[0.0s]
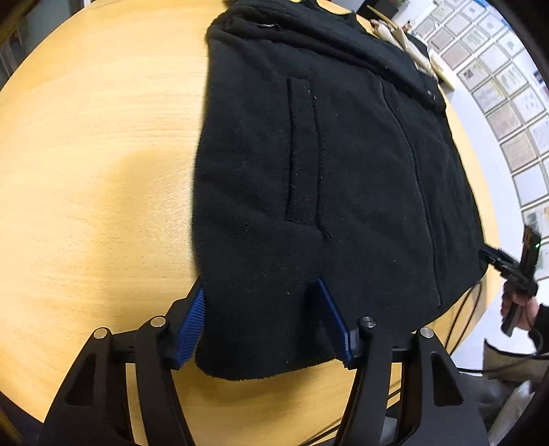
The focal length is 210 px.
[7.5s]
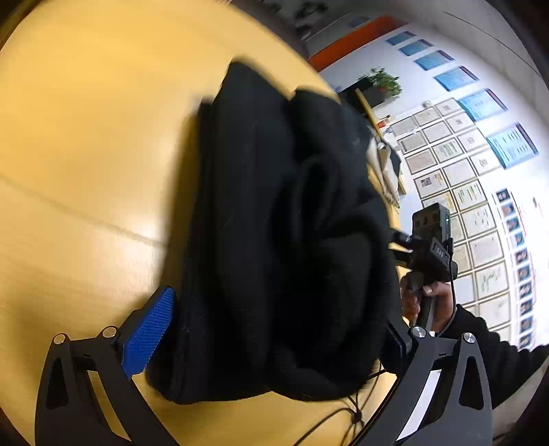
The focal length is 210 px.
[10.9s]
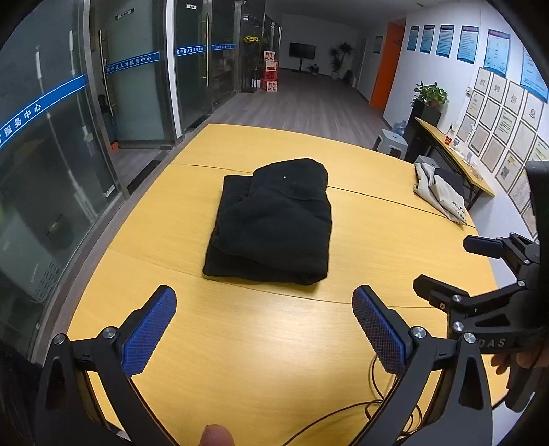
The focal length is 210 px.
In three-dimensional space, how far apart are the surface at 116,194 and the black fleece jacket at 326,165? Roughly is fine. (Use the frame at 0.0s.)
0.15 m
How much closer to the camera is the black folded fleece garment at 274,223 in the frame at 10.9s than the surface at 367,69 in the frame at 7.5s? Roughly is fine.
2.38 m
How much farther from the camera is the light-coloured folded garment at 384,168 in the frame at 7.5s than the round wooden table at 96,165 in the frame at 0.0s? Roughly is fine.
0.63 m
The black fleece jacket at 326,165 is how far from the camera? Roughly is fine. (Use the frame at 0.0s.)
0.15 m
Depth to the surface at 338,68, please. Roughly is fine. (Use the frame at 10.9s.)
6.12 m
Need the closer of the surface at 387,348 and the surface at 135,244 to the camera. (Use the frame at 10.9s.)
the surface at 387,348
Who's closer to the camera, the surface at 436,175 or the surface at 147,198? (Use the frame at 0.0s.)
the surface at 147,198
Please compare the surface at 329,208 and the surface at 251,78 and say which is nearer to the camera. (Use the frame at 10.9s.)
the surface at 329,208
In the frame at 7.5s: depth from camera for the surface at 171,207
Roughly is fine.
0.17 m
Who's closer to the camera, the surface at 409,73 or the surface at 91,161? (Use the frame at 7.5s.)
the surface at 91,161
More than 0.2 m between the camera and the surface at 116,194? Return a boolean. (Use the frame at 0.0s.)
false
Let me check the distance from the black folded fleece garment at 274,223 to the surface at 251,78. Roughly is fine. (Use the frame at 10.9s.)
5.57 m
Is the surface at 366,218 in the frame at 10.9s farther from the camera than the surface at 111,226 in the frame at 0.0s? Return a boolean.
true
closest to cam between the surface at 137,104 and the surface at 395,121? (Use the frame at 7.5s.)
the surface at 137,104
